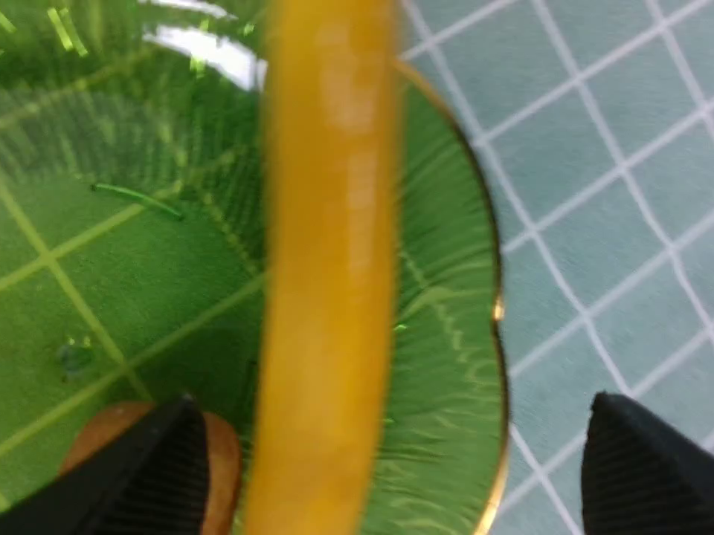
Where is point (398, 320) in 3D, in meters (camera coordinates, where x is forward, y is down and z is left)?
(0.212, 0.017, -0.013)

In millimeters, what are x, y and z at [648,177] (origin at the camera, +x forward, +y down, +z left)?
(268, -37, -118)

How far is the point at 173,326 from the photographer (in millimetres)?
208

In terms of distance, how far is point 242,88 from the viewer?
217mm

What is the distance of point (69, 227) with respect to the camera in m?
0.201

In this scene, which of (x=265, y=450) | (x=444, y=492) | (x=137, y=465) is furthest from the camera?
(x=444, y=492)

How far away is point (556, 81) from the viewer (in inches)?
10.25

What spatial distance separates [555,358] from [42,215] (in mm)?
178

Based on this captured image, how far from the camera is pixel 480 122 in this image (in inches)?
9.79

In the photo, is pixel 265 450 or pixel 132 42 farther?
pixel 132 42

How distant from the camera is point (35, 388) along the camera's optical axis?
0.196 metres

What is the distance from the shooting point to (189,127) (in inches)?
8.41

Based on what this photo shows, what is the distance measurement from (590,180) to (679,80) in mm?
65

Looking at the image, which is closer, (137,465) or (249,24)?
(137,465)

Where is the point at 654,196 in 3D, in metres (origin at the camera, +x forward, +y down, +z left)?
(0.268, -0.029, -0.120)

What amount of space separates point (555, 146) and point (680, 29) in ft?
0.278

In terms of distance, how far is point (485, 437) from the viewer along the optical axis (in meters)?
0.200

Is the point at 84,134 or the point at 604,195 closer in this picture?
the point at 84,134

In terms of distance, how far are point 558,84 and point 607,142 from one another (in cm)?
3.0

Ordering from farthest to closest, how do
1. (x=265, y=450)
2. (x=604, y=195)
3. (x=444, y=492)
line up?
(x=604, y=195)
(x=444, y=492)
(x=265, y=450)

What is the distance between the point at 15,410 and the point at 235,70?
0.119m

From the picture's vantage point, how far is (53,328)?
19.8 cm

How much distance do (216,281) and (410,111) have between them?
3.14 inches
